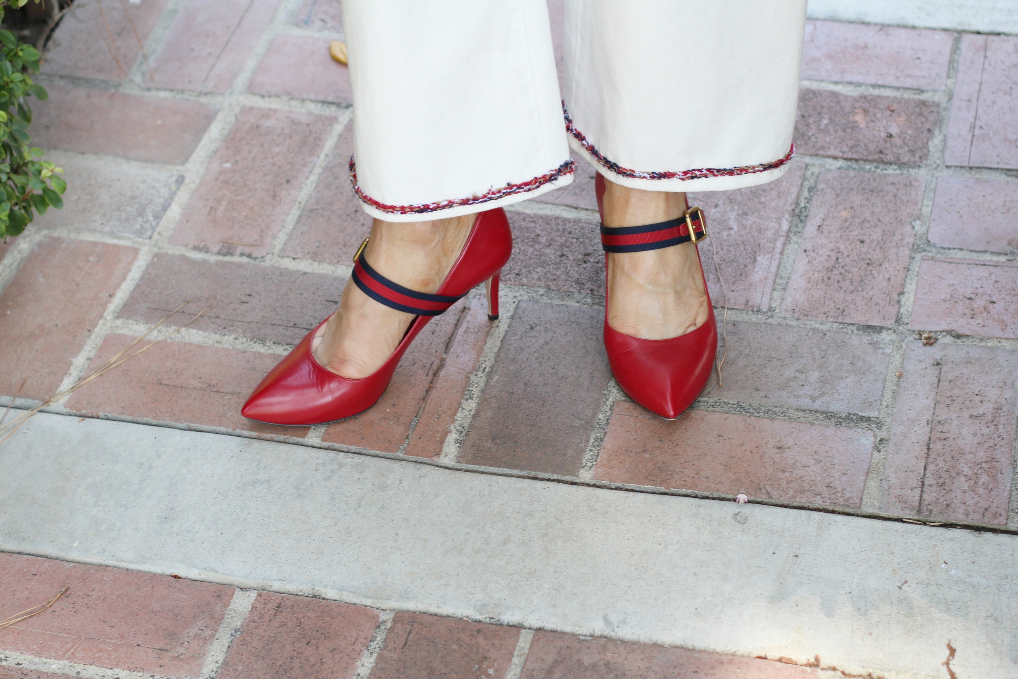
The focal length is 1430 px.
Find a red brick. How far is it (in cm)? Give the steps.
Location: (736, 456)
Edge pixels: (604, 444), (868, 466)
Apparent size = √((868 − 604)² + (466 − 444)²) = 265 px
True size ≈ 19.3 cm
Distance = focal length × true size ÷ apparent size = 1430 × 19.3 ÷ 265 = 104.1 cm
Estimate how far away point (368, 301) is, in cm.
104.9
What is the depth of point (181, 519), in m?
1.03
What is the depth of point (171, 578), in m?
1.00
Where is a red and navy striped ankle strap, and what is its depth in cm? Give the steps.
Location: (656, 233)
Edge pixels: (601, 243), (705, 225)
Apparent size = √((705 − 601)² + (243 − 225)²) = 106 px
True size ≈ 7.8 cm
Distance = focal length × true size ÷ apparent size = 1430 × 7.8 ÷ 106 = 105.2 cm
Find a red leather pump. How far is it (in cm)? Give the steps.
Location: (350, 395)
Edge pixels: (261, 421), (509, 232)
Apparent size = √((509 − 261)² + (421 − 232)²) = 312 px
True size ≈ 23.2 cm
Distance = focal length × true size ÷ apparent size = 1430 × 23.2 ÷ 312 = 106.3 cm
